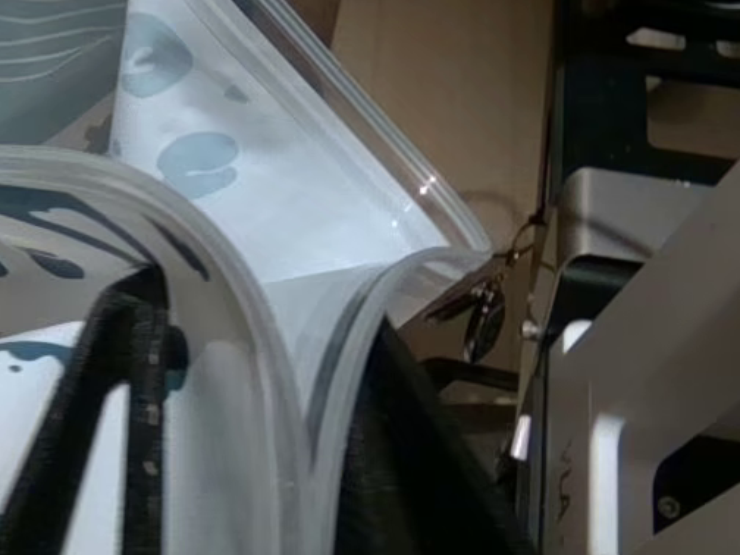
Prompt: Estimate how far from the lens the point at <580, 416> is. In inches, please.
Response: approximately 16.5 inches

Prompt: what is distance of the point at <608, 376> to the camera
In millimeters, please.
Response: approximately 399 millimeters

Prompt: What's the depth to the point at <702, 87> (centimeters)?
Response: approximately 56.5 centimeters

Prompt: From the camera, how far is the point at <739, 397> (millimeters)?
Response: approximately 364 millimeters

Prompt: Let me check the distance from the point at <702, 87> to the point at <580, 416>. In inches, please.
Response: approximately 9.2 inches

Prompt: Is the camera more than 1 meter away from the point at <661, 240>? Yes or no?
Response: no

